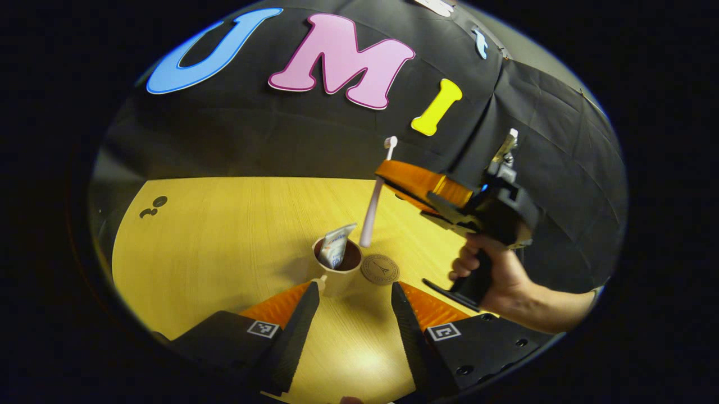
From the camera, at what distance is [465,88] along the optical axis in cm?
49.7

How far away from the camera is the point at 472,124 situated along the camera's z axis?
68.0cm

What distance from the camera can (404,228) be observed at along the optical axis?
0.53m

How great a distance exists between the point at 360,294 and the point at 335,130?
0.49 meters

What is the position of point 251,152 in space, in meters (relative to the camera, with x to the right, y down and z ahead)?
(-0.304, -0.174, 0.430)

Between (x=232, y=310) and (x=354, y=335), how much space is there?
0.20 meters

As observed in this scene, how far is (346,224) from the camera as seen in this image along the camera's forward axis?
0.47 m

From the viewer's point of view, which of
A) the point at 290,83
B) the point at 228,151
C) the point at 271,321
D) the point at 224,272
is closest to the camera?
the point at 271,321

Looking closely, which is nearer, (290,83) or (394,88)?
(290,83)

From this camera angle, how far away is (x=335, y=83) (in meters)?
0.36

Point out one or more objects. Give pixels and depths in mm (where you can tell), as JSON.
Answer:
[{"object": "toothbrush", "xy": [373, 197]}, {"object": "round coaster", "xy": [380, 269], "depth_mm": 369}, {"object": "wooden desktop", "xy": [225, 235], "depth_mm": 301}, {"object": "beige cup", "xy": [336, 275], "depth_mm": 229}, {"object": "white toothpaste tube", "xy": [335, 252], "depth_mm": 241}]

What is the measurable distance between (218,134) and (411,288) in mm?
542

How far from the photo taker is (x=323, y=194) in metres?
0.56

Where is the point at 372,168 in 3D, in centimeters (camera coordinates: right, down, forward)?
(5.4, -16.9, 68.2)

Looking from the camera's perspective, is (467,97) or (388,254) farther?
(467,97)

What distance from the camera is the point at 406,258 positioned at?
41.8 centimetres

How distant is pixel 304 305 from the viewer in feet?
0.33

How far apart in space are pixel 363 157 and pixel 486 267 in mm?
561
